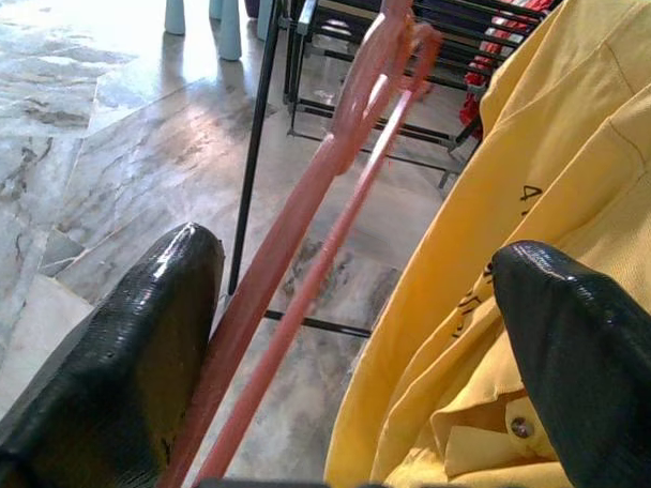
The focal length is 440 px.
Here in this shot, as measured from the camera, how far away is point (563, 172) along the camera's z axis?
243 millimetres

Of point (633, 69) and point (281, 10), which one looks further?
point (281, 10)

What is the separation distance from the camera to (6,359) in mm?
748

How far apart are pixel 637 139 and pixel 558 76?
0.092 m

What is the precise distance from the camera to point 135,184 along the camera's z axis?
1.063 metres

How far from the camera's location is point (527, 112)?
0.964ft

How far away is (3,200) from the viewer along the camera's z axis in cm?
95.2

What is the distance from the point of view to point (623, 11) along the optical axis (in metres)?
0.252

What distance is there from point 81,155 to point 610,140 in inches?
45.85

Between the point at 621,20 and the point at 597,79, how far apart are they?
0.034 m

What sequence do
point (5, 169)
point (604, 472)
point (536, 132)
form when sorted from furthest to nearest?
point (5, 169)
point (536, 132)
point (604, 472)

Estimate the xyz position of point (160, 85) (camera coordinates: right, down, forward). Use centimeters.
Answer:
(-51.7, -49.7, 135.2)

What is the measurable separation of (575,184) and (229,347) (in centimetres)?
22.4

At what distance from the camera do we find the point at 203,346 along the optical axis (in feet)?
0.290

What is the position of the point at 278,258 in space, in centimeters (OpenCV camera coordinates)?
(-1.2, 0.4, 10.9)

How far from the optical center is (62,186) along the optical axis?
1.011 m

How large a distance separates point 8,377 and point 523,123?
85.6 centimetres

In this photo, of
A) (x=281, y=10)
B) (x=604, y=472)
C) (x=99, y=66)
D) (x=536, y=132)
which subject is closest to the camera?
(x=604, y=472)

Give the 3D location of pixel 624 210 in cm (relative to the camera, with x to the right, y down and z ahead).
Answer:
(15.2, -1.7, 22.3)

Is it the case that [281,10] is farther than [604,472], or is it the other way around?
[281,10]

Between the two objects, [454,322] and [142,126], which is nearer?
[454,322]

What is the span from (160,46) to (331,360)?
1.250 meters

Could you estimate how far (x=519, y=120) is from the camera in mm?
298
